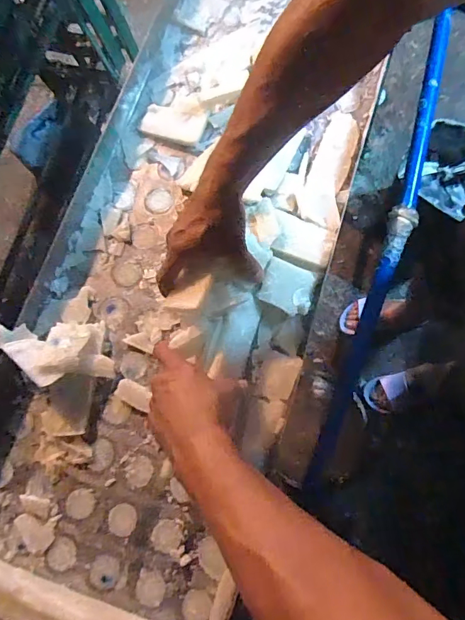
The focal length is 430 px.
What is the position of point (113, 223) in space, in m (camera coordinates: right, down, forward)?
(-0.167, -0.128, 0.625)

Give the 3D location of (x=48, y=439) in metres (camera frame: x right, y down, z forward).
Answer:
(-0.224, 0.154, 0.571)

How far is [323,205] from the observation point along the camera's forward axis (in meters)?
0.579

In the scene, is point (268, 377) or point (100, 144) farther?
point (100, 144)

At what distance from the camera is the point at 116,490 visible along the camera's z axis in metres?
0.552

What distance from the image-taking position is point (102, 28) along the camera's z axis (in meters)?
1.329

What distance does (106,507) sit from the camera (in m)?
0.551

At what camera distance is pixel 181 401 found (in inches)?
16.52

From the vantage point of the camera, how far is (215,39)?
67.5 centimetres

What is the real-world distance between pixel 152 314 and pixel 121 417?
0.135 meters

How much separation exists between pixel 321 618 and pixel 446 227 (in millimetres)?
1017

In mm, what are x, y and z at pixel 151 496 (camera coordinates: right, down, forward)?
(-93, 218, 548)

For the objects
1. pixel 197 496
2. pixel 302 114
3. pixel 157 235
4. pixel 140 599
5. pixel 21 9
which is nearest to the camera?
pixel 197 496

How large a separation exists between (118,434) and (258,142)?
1.264 feet

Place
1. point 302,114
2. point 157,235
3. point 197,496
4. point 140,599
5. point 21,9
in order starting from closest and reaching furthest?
1. point 197,496
2. point 302,114
3. point 140,599
4. point 157,235
5. point 21,9

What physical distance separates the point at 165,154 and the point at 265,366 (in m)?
0.347

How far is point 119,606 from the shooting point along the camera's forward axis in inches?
20.41

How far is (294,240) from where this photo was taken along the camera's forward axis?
0.556 m

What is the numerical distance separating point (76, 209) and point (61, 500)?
1.236ft

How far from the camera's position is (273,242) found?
0.554 meters

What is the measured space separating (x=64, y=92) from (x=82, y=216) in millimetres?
1046

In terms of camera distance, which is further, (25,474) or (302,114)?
(25,474)
